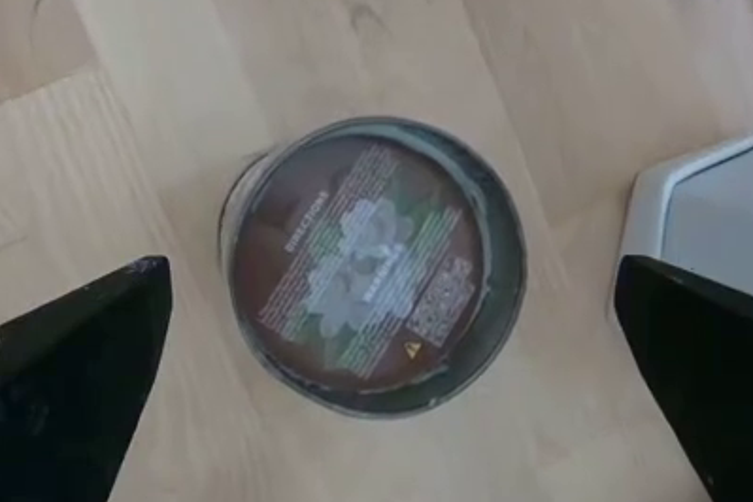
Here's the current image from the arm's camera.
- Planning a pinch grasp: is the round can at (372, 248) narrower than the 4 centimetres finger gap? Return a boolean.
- false
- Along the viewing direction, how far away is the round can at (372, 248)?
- around 16.2 centimetres
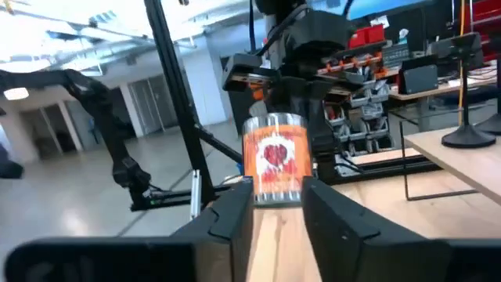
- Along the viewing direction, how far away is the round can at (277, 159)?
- around 24.3 centimetres
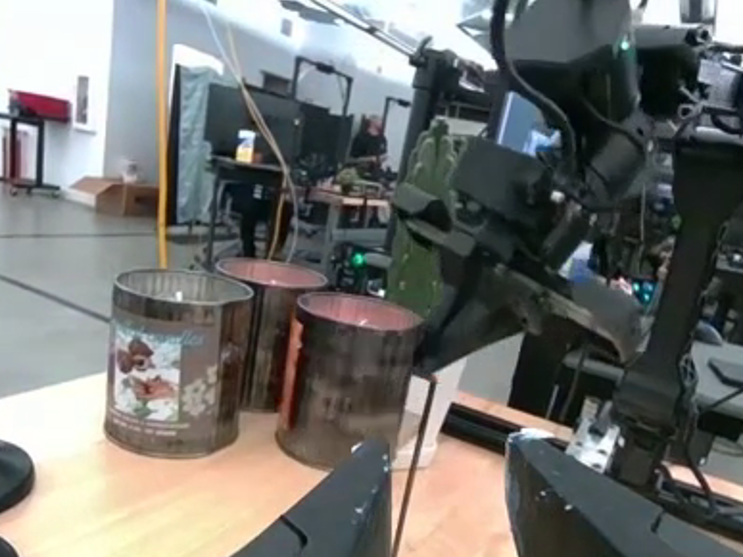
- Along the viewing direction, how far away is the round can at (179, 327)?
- around 31.7 centimetres
